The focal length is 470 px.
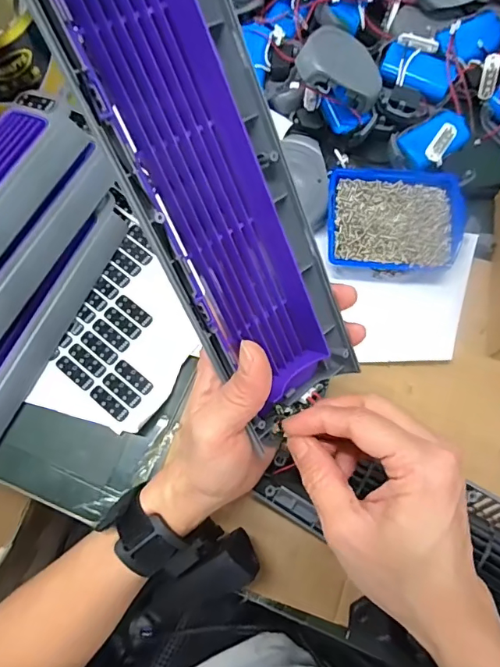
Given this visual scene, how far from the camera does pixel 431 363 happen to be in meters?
0.391

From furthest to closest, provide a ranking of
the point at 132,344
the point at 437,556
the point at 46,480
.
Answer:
1. the point at 132,344
2. the point at 46,480
3. the point at 437,556

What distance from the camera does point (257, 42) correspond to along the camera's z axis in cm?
44.8

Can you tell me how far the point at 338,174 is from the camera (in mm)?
409

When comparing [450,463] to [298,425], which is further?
[298,425]

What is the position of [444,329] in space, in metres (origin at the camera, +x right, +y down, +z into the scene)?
(0.165, -0.001, 0.397)

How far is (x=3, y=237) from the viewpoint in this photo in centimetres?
36.4

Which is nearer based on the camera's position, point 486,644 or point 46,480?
point 486,644

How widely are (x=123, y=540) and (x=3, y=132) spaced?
0.331 metres

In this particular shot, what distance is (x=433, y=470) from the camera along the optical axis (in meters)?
0.203

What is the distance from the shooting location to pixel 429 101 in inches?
17.80

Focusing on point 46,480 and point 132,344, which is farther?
point 132,344

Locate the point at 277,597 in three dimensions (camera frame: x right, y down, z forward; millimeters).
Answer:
(20, 199, 336)

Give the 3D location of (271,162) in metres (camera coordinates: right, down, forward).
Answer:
(0.011, -0.083, 0.236)

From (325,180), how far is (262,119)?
0.615ft

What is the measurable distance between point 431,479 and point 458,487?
0.054ft

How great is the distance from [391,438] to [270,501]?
13.4cm

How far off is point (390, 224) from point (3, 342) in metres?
0.333

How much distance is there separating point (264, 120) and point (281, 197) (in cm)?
3.7

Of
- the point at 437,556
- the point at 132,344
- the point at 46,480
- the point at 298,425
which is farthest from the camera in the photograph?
the point at 132,344

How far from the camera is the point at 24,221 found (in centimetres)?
37.4

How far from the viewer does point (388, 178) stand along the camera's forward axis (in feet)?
1.356

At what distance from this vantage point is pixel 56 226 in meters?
0.393
